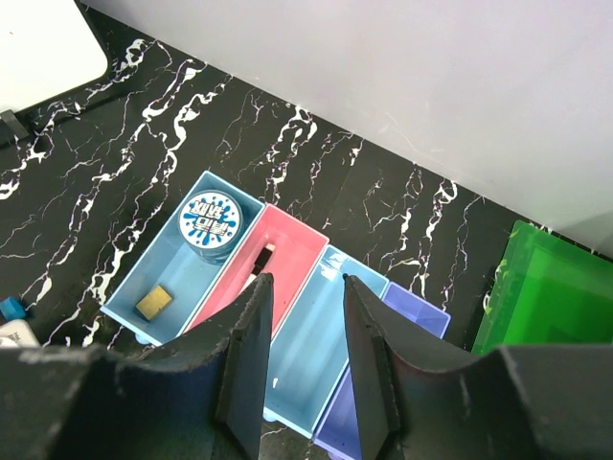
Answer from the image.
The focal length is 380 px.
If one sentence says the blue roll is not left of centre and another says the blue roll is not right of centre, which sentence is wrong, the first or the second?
the first
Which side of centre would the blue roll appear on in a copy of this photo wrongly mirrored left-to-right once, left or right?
right
